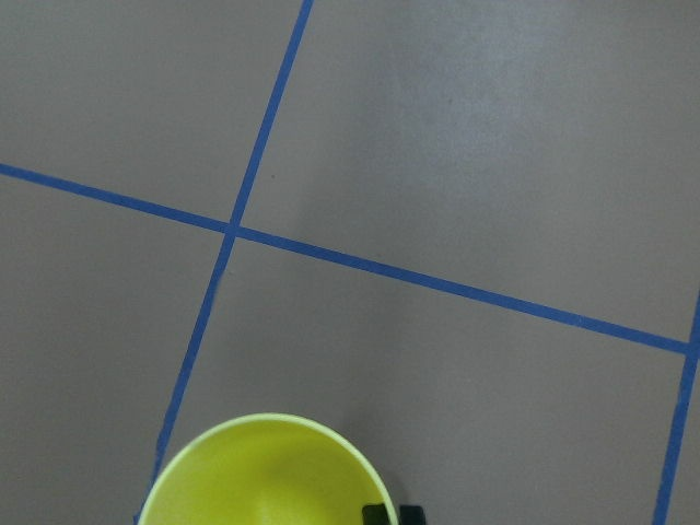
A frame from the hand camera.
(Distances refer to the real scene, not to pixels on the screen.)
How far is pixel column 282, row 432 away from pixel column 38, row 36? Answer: 50.3 centimeters
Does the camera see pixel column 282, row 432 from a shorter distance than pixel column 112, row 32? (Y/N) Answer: Y
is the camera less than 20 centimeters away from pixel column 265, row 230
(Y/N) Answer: N
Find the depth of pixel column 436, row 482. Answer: 41.3 centimeters
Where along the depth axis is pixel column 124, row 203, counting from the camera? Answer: 46.2 centimeters
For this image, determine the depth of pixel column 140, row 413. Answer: 43.5 centimeters
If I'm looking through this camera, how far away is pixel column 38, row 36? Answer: 48.9 centimeters
